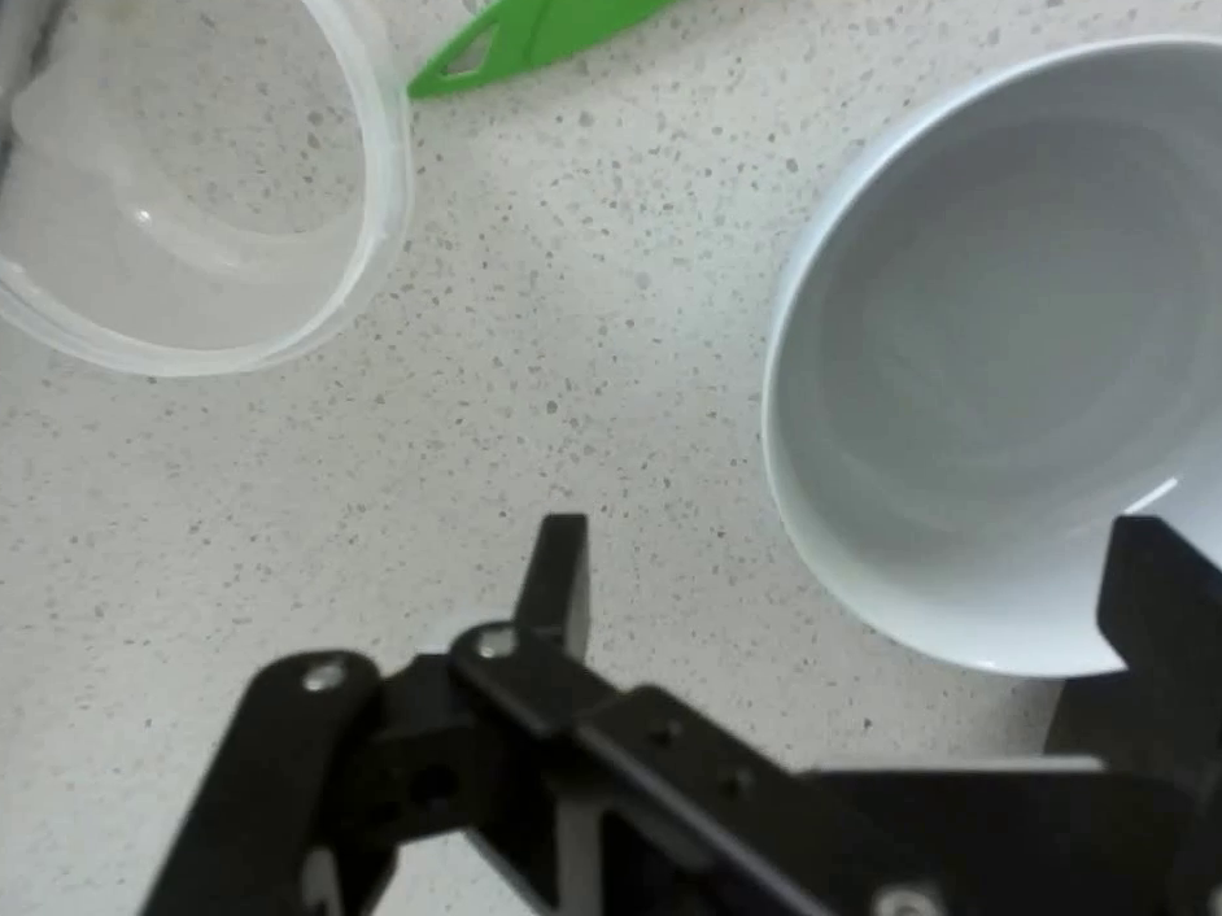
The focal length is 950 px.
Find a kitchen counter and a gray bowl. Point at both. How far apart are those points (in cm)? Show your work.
Kitchen counter: pixel (407, 476), depth ≈ 33.2 cm
Gray bowl: pixel (1033, 306), depth ≈ 30.6 cm
Offset in the image plane ≈ 21.5 cm
Depth offset = 33.2 - 30.6 = 2.6 cm
Total distance = √(offset in the image plane² + depth offset²) = √(21.5² + 2.6²) = 21.7 cm
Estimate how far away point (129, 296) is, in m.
0.304
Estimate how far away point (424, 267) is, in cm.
30.1
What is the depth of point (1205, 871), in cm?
7.3
